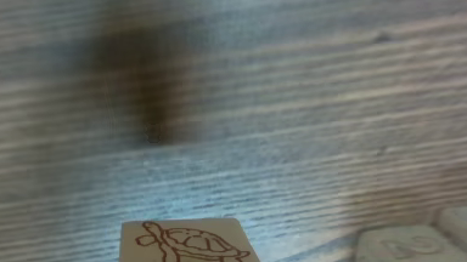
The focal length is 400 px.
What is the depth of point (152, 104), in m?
0.137
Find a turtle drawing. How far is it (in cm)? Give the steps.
Pixel: (184, 243)
Edges: (136, 239), (243, 257)
Apparent size = √((243 - 136)² + (257 - 239)²) = 109 px
Actual size ≈ 2.7 cm
Distance from the camera = focal length × actual size / apparent size = 400 × 2.7 / 109 = 9.9 cm
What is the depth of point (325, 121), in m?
0.143
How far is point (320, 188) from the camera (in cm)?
15.5
